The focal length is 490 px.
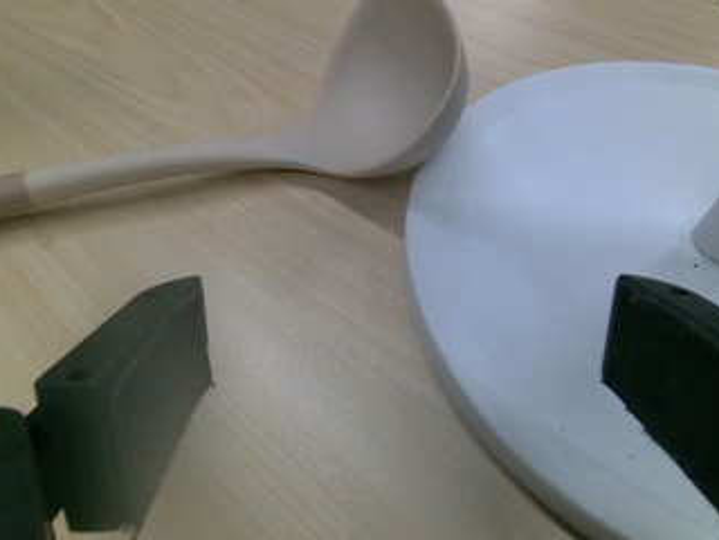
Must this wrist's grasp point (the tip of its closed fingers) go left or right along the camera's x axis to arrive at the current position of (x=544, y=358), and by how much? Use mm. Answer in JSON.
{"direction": "right", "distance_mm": 44}

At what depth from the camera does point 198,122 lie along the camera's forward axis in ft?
0.733

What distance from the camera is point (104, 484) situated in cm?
6.4

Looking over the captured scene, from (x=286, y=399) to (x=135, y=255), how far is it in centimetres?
8.2

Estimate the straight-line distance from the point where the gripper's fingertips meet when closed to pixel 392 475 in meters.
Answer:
0.053

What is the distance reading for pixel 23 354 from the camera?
15.7 centimetres

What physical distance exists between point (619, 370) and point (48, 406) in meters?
0.095

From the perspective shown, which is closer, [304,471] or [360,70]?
[304,471]

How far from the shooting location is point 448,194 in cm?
17.7

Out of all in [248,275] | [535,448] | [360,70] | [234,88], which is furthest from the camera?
[234,88]

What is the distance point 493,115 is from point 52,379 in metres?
0.186

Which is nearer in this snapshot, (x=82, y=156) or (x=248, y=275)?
(x=248, y=275)

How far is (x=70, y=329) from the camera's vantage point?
16.2cm

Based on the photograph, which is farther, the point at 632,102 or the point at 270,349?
the point at 632,102

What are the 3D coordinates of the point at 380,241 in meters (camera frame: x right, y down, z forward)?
(0.008, -0.010, 0.179)

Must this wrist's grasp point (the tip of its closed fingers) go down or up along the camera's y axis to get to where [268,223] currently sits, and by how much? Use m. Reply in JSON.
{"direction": "up", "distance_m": 0.024}

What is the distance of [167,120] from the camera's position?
0.226 m

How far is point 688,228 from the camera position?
16.5 cm

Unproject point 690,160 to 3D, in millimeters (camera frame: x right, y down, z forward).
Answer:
(125, -41, 183)

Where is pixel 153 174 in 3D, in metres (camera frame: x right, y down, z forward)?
(-0.082, -0.038, 0.194)

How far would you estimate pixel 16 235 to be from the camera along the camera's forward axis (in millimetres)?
187

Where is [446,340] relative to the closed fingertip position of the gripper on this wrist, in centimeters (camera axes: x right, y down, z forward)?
(1.6, 1.4, 3.1)

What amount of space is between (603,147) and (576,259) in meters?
0.059

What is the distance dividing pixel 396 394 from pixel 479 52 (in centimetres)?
18.8

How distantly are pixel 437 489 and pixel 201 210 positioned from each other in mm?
132

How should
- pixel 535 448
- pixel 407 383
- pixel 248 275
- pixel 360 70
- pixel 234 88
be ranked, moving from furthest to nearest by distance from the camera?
pixel 234 88 → pixel 360 70 → pixel 248 275 → pixel 407 383 → pixel 535 448

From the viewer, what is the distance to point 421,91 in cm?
17.8
